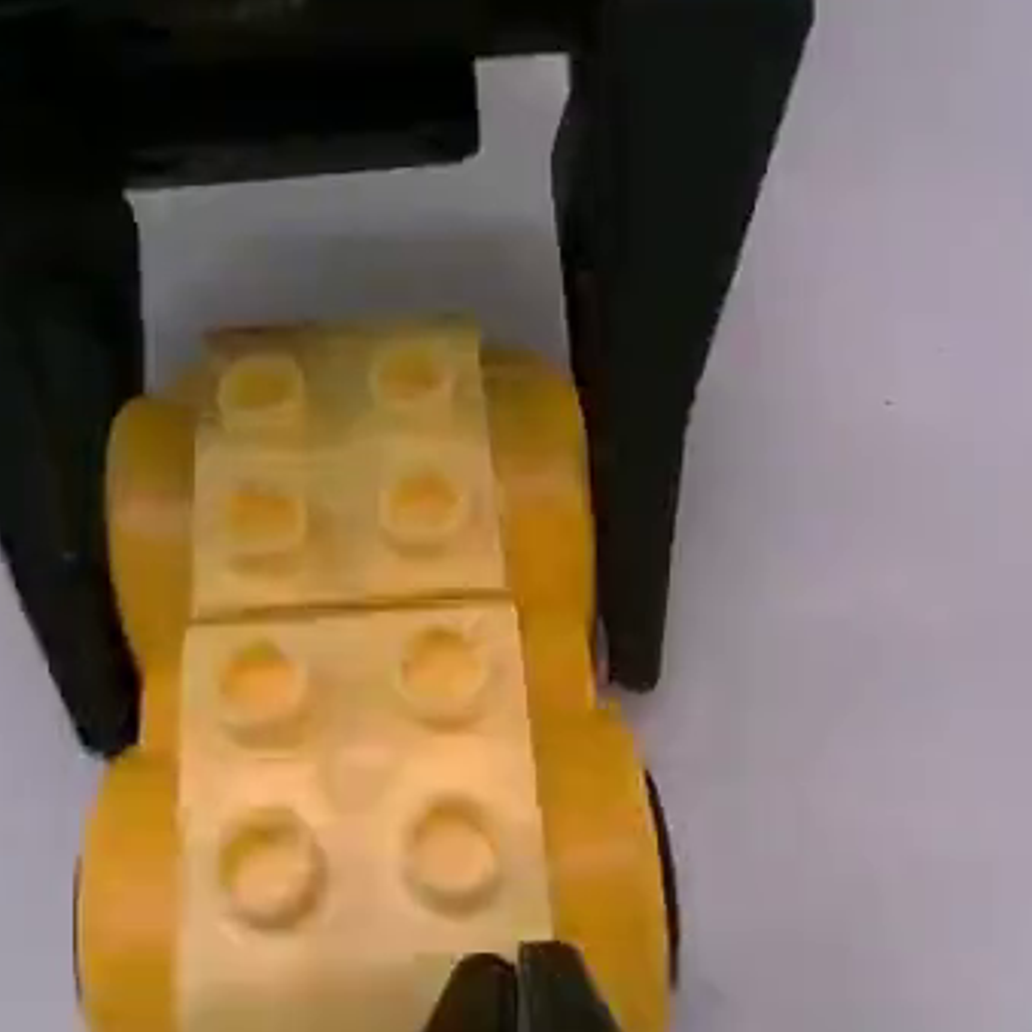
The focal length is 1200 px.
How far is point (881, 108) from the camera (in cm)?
21.9
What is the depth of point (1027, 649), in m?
0.163
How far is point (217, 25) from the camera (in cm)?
11.5
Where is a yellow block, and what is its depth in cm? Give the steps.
Location: (360, 783)
Edges: (180, 900), (545, 880)
Span in pixels = sqrt((545 - 180)**2 + (900 - 880)**2) = 366 px
Physical span ~ 3.2 cm
Depth = focal length * physical span / span in pixels = 1200 * 3.2 / 366 = 10.5 cm
